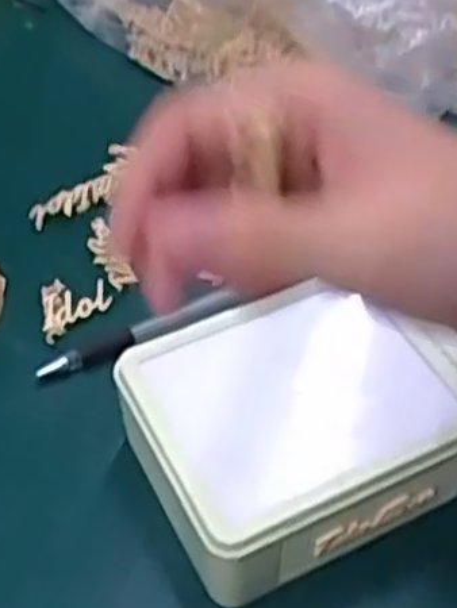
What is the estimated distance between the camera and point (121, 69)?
2.000 ft

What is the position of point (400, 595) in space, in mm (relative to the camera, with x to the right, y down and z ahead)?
(73, 123, 385)

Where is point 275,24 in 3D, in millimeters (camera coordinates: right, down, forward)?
(30, -178, 574)

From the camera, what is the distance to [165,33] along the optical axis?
619 millimetres

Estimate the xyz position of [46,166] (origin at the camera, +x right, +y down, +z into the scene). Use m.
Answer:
(-0.118, -0.089, 0.582)

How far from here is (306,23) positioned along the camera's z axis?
54.4cm

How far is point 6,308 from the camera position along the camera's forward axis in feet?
1.535

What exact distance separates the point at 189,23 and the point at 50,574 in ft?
1.275

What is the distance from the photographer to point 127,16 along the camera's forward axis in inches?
24.99

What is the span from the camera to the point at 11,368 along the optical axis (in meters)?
0.436

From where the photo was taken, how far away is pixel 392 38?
0.523m

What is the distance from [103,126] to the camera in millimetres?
583

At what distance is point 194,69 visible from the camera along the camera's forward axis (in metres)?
0.596

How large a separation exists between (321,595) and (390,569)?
3.3 centimetres
